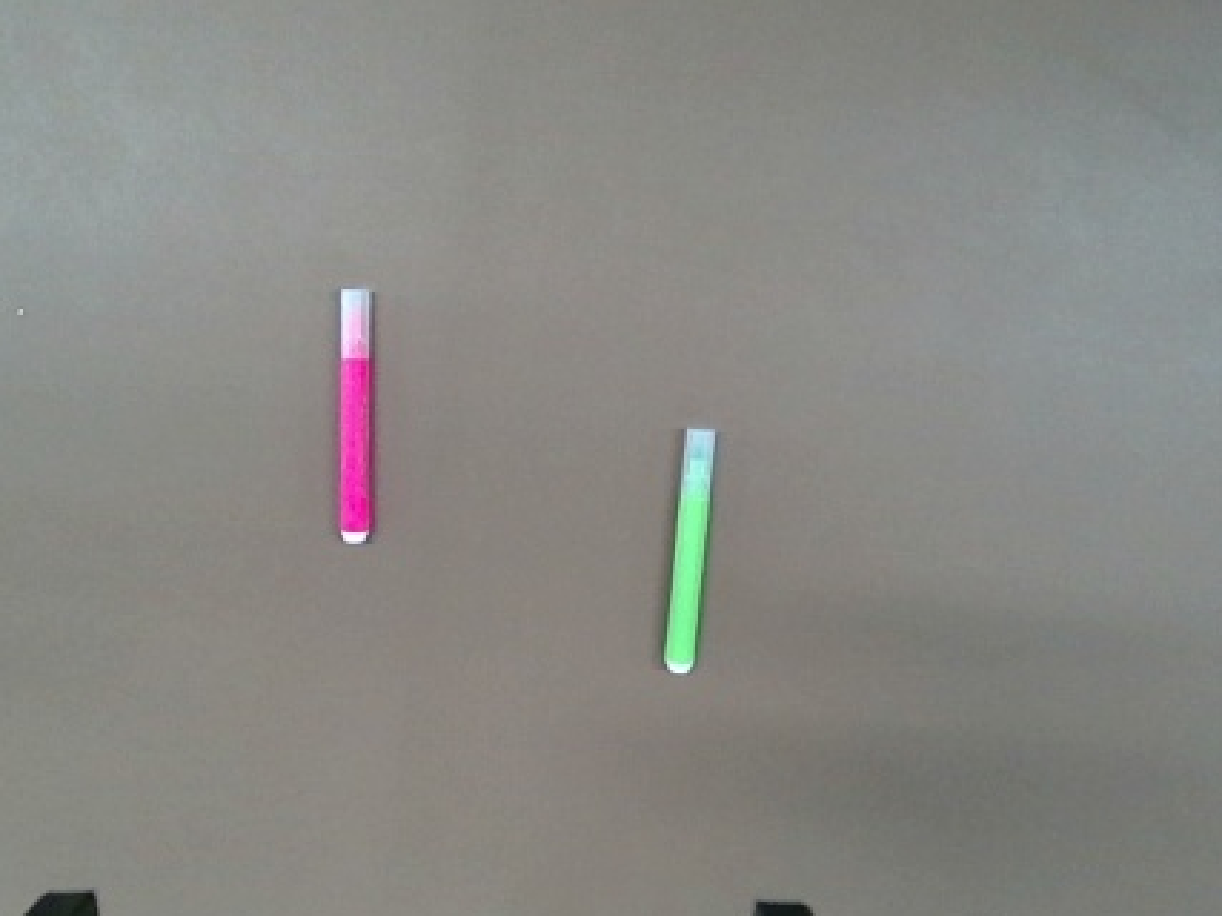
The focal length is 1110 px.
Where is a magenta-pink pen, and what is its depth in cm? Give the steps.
Pixel: (353, 299)
Edges: (356, 290), (356, 542)
Apparent size = 542 − 290 = 252 px
Actual size ≈ 13.3 cm
Distance from the camera = focal length × actual size ÷ apparent size = 1110 × 13.3 ÷ 252 = 58.6 cm
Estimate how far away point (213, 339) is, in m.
0.583
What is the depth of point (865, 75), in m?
0.557
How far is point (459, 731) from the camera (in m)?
0.620
